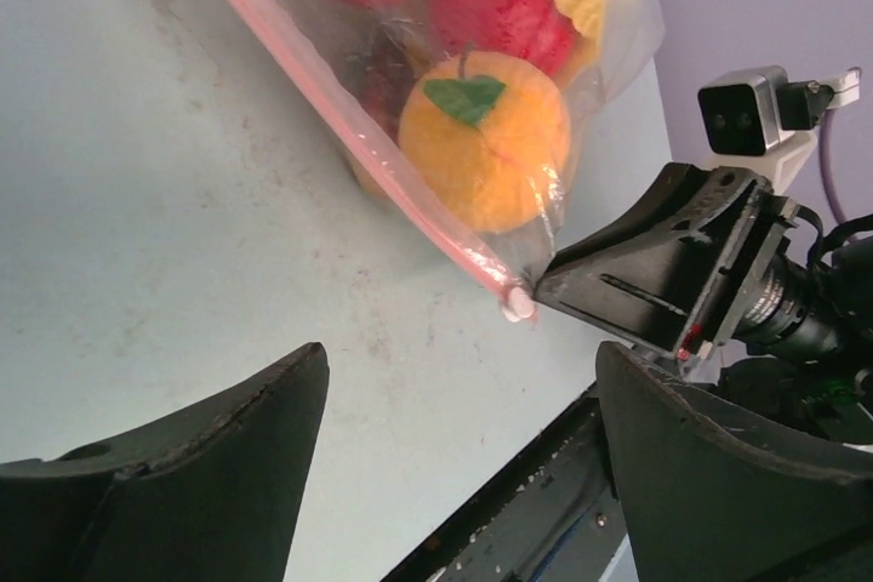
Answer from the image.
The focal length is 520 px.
For my lab report, what is the width of the orange-yellow fruit at <492, 164>? Report lengths in m. Just the number.
=> 0.066
What distance is the red round fruit at <520, 29> from the camera at? Report lengths in m. Just the number.
=> 0.215
